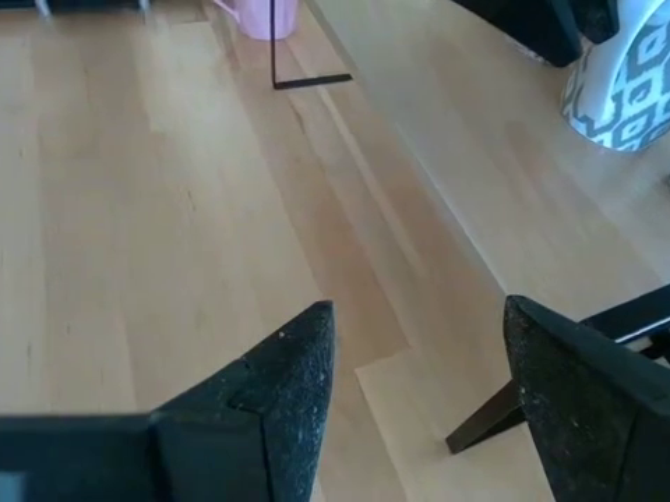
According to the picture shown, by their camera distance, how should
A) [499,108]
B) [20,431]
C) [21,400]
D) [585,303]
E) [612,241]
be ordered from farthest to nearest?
1. [21,400]
2. [499,108]
3. [612,241]
4. [585,303]
5. [20,431]

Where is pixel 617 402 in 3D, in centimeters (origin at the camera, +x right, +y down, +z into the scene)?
(3.9, 2.1, 5.9)

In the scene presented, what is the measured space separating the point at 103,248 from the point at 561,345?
0.36 meters

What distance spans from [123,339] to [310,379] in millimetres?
280

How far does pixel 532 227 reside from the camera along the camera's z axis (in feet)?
0.72

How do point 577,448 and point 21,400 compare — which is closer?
point 577,448

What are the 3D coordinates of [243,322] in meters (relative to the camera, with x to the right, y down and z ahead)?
(-0.066, 0.052, 0.339)

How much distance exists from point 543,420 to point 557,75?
0.965 feet

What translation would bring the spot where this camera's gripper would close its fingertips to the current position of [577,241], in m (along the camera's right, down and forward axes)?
(0.101, -0.023, 0.108)

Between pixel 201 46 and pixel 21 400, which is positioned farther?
pixel 201 46

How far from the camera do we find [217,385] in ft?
0.23

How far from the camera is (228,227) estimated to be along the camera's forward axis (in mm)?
388

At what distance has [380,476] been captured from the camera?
284 mm

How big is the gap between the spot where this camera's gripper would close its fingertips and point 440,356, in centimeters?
24.1

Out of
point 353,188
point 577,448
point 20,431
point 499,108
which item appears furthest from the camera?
point 353,188

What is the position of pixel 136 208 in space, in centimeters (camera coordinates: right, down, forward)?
(-16.5, -3.6, 39.2)

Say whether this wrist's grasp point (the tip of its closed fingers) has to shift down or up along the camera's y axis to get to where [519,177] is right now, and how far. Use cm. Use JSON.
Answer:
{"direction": "up", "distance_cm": 5.8}

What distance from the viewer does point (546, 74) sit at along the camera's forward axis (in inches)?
11.95

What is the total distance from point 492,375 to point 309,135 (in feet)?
0.94

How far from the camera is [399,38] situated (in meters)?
0.31

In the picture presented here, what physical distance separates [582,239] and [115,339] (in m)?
0.30

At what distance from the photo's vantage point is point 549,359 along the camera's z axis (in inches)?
3.08

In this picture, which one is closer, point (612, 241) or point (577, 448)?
point (577, 448)

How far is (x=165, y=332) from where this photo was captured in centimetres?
33.0

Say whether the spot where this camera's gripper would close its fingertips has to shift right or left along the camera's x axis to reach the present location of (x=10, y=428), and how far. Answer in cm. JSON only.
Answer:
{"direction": "left", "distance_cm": 4.6}

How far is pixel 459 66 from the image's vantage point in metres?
0.30

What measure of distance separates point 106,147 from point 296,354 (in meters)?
0.42
